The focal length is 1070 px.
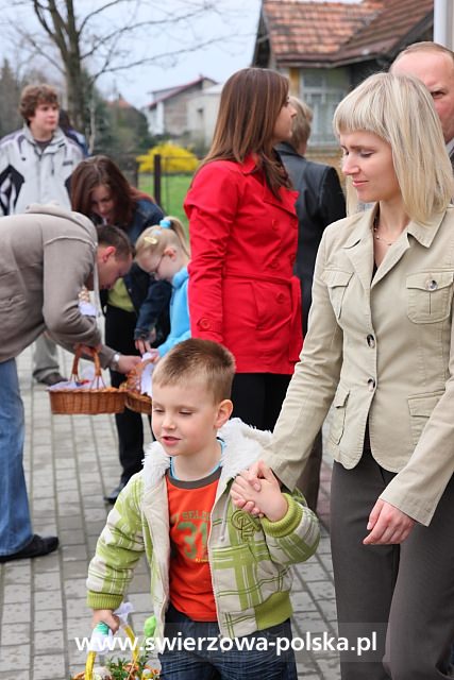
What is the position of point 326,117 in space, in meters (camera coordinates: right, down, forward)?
(2.95, -6.57, 31.59)

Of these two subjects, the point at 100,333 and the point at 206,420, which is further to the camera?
the point at 100,333

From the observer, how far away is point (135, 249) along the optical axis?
5.66 m

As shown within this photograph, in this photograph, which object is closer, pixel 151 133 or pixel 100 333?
pixel 100 333

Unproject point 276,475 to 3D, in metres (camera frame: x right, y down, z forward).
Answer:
(0.14, 0.38, 3.00)

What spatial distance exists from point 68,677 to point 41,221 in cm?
212

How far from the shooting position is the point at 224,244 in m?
4.34

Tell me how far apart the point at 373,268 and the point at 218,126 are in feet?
6.17

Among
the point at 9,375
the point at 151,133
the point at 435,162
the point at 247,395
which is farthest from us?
the point at 151,133

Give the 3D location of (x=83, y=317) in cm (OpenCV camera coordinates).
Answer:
(-69, -11, 511)

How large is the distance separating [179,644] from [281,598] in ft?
1.06

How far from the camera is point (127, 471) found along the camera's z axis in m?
6.29

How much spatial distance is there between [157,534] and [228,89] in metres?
2.12

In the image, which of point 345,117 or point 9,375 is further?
point 9,375

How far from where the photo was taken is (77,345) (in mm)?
5398

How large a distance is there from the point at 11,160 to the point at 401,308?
22.5 ft

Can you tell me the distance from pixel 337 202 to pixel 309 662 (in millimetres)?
2211

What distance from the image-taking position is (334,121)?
2.85 metres

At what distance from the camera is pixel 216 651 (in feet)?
9.98

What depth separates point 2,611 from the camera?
187 inches

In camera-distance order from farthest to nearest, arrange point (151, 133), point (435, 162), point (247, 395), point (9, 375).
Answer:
point (151, 133) → point (9, 375) → point (247, 395) → point (435, 162)

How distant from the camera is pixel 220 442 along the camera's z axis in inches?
125

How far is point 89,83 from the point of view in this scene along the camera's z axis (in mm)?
14164
